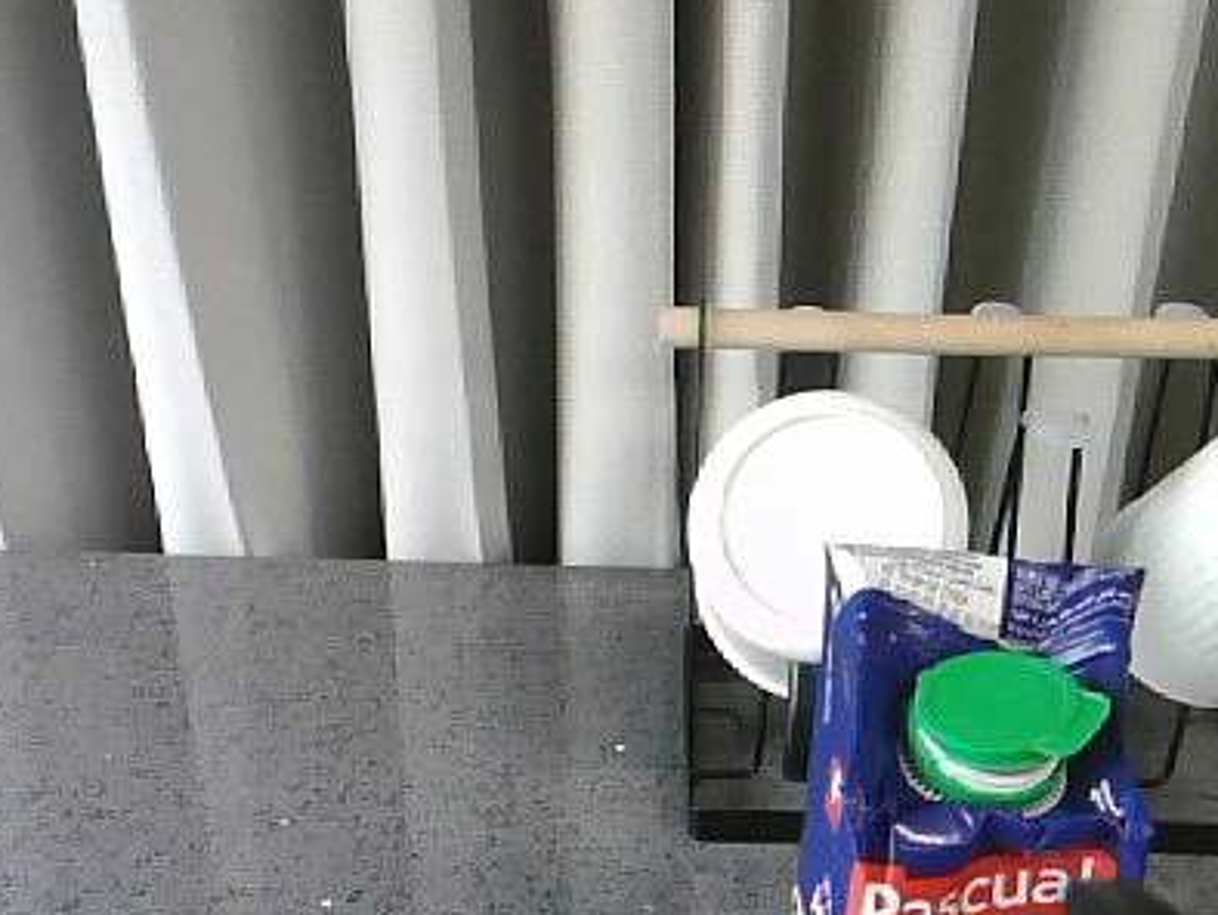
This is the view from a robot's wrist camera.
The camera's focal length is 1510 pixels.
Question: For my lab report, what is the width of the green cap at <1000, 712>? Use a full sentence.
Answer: The green cap at <1000, 712> is approximately 1.2 in in width.

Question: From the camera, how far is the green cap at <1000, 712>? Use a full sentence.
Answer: The range from the camera to the green cap at <1000, 712> is 10.9 in.

